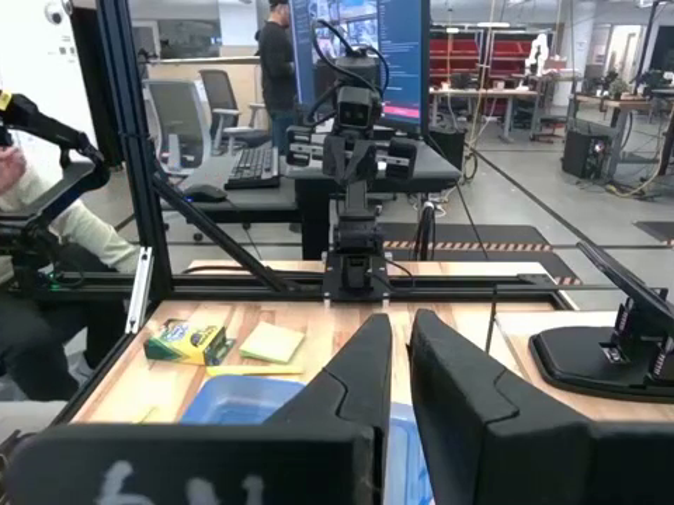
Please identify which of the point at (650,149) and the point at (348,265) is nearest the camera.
the point at (348,265)
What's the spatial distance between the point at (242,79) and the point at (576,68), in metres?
3.04 metres
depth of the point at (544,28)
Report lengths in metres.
4.22 metres
